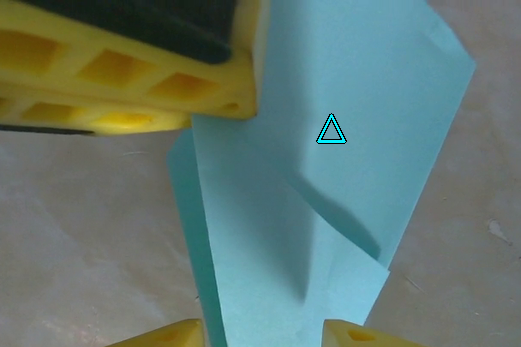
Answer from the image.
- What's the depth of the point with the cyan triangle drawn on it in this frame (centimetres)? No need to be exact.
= 13
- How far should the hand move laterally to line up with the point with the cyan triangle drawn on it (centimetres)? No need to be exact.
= right: 3
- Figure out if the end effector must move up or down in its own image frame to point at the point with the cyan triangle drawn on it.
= up
